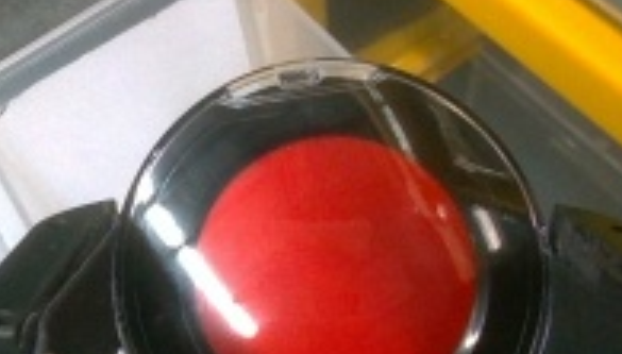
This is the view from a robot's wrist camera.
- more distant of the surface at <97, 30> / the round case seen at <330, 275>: surface at <97, 30>
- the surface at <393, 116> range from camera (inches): 3.4
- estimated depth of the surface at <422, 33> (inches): 9.2
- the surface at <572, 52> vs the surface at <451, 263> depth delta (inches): 1.1
